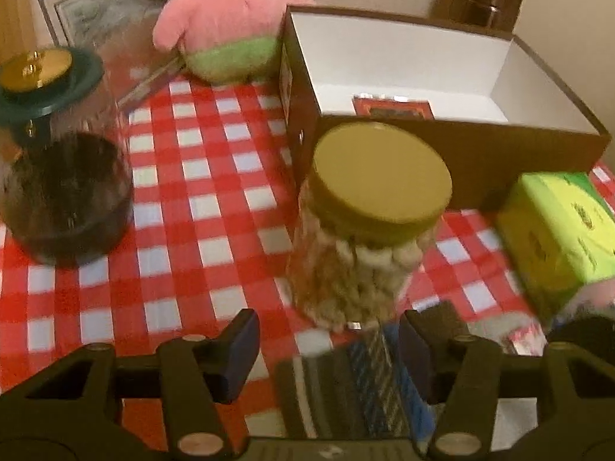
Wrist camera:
Width of the gold lid located at [378, 183] please.
a: 8.7 centimetres b: 4.3 centimetres c: 17.6 centimetres
=> a
Camera-to-gold lid located at [378, 183] range?
a: 14.5 centimetres b: 27.0 centimetres c: 50.2 centimetres d: 7.8 centimetres
=> b
What's the distance from my viewpoint to the brown box located at [506, 137]?
a: 39.1 centimetres b: 18.3 centimetres
=> a
